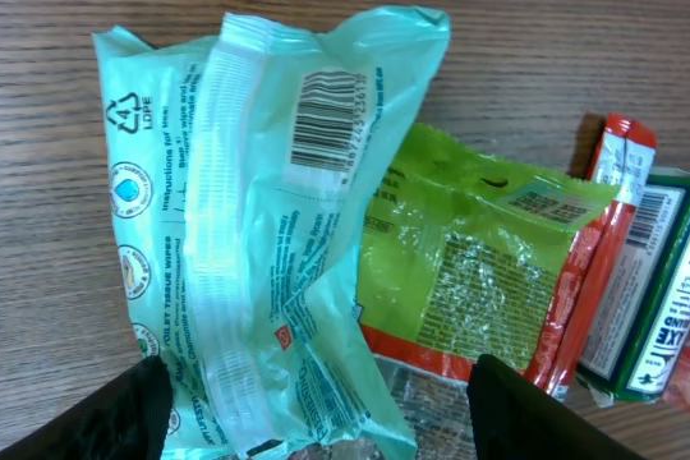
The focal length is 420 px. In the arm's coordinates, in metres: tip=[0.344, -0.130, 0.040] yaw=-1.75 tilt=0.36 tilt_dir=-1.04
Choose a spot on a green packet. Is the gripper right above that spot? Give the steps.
Green packet: pixel (672, 251)
Spot straight below the gripper: (312, 363)
Gap right in the image ≈ 0.160 m
Gap up in the image ≈ 0.011 m
Image right, in the arm's axes = (cos(yaw), sin(yaw)) = (cos(-1.75), sin(-1.75)) = (-0.178, -0.984)
Image up, in the arm's axes = (-sin(yaw), cos(yaw)) = (0.984, -0.178)
Move = gap right · image right + gap up · image up = 0.160 · (-0.178, -0.984) + 0.011 · (0.984, -0.178) = (-0.018, -0.159) m
Goal = tip + move = (0.344, -0.130) + (-0.018, -0.159) = (0.326, -0.289) m
Distance to move = √((-0.018)² + (-0.159)²) = 0.160 m
Lined up (within 0.02 m)? 0.160 ≥ 0.02, so no
